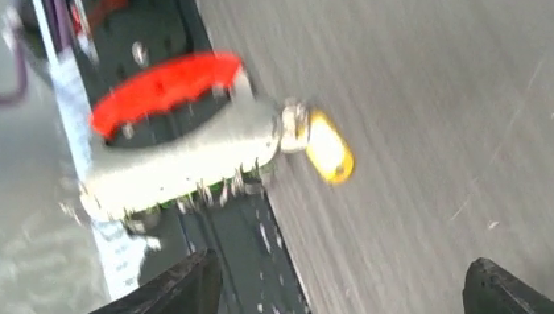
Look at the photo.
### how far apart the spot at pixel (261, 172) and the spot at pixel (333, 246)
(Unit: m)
0.068 metres

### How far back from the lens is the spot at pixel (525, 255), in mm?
288 millimetres

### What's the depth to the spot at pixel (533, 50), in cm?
31.1 centimetres

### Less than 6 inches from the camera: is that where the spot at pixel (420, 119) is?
no

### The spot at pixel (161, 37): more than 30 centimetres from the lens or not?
yes

